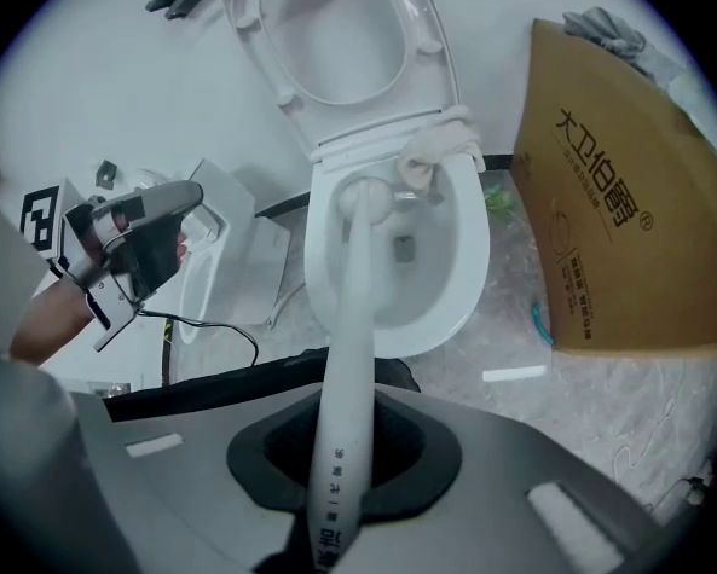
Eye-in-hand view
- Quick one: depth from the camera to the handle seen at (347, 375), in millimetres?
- The camera is 88 millimetres from the handle seen at (347, 375).
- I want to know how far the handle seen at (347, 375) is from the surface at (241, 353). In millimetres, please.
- The distance is about 1158 millimetres.
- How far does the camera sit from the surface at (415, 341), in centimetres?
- Depth: 25.2 centimetres.
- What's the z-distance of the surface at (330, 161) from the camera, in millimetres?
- It's 401 millimetres away.
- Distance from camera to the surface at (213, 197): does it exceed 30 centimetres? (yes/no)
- Yes.
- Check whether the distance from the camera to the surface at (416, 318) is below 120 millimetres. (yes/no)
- No.
